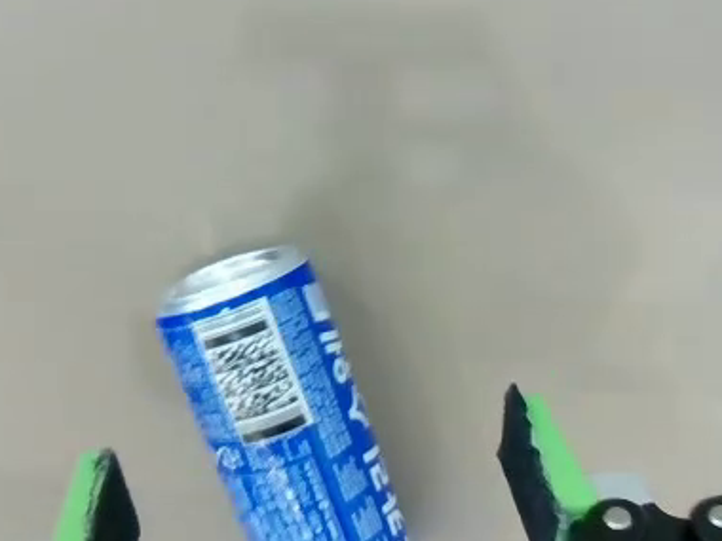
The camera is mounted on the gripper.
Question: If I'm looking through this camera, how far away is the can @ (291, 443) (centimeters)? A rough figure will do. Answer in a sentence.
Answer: The can @ (291, 443) appears at a camera distance of 19 cm.

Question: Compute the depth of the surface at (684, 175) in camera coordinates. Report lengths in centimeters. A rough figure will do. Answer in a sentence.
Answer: The surface at (684, 175) is at a depth of 22 cm.

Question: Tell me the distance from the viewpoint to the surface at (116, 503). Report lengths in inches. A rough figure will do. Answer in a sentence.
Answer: The z-distance from the camera to the surface at (116, 503) is 5 in.

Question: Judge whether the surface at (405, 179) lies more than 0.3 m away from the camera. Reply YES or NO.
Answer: NO

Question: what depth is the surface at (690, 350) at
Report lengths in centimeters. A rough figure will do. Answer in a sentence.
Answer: The camera is separated from the surface at (690, 350) by 24 cm.

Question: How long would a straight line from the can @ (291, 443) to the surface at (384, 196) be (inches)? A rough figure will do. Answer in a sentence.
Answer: In the real scene, the can @ (291, 443) and the surface at (384, 196) are separated by 3 in, point to point.

